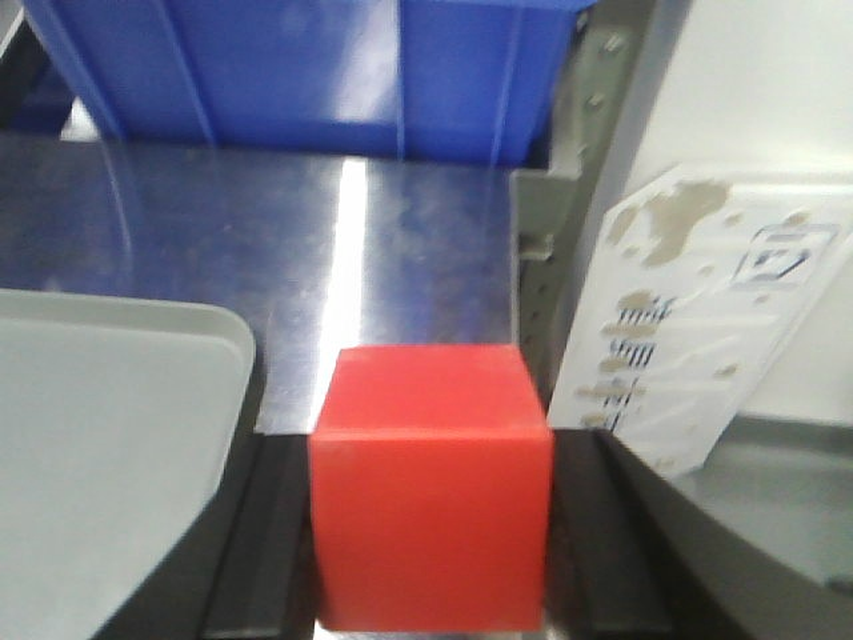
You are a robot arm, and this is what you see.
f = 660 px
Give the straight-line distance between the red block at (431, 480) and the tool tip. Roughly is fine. The gap between the jaw tips and the red block at (431, 480) is about 3 centimetres.
